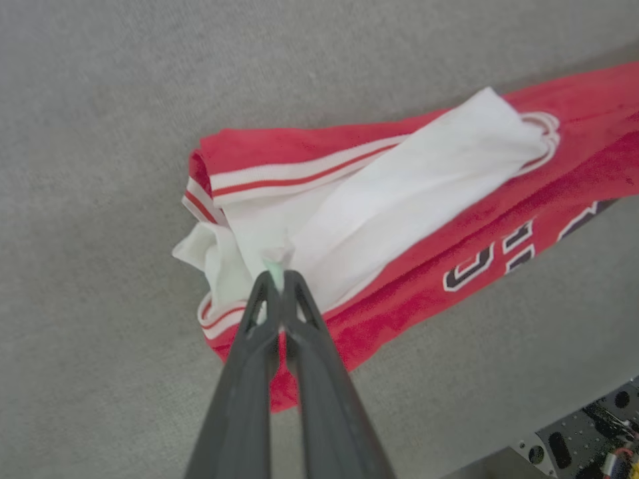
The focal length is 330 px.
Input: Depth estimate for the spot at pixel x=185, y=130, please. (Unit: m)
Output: 0.203
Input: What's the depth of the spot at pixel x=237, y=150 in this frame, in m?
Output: 0.184
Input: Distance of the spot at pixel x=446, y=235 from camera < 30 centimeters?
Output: Yes.
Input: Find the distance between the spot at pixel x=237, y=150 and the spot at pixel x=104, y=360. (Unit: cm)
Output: 16.5
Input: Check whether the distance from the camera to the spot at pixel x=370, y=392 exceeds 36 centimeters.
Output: No.
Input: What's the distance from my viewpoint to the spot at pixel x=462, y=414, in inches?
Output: 9.6
